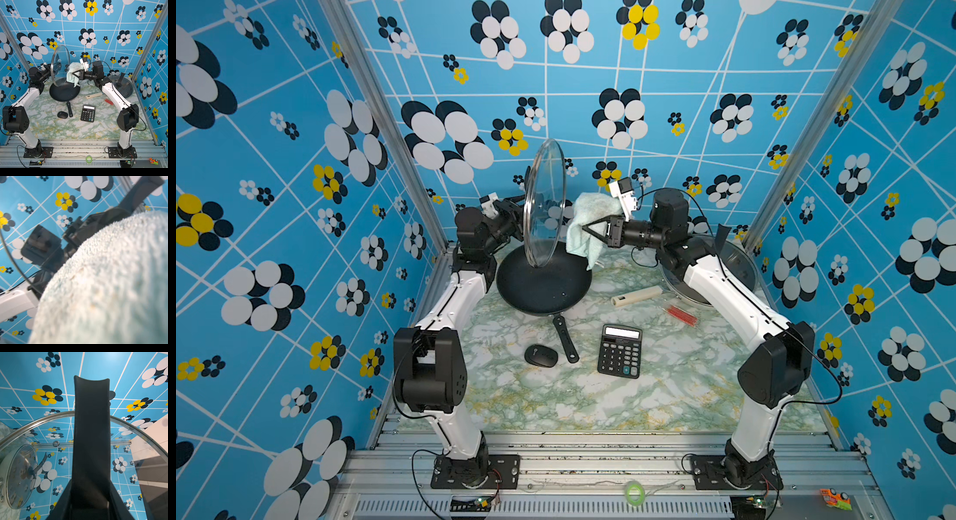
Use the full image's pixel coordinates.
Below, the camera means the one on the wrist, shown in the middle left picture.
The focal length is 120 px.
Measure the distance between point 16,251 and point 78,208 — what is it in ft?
1.17

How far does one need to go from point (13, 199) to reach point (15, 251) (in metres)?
0.22

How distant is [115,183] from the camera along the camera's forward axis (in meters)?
0.60

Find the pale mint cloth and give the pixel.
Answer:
(128, 286)

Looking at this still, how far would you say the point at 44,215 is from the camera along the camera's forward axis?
60.4 cm

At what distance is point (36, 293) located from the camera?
0.985 ft

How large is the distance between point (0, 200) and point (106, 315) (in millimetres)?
666

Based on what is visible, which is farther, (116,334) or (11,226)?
(11,226)

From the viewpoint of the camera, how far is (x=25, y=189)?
558 millimetres

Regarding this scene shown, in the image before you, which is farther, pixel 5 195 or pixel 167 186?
pixel 5 195

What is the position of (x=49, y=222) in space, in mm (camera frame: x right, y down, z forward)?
(-163, -175, 617)

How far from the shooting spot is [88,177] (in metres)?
0.57

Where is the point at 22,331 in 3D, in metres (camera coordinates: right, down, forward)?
(-0.334, 0.373, 0.771)

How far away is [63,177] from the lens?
56.0 cm

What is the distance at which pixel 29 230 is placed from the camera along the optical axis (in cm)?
61.6

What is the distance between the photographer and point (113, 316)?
0.07 meters

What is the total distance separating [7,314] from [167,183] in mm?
588

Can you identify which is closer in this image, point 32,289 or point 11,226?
point 32,289
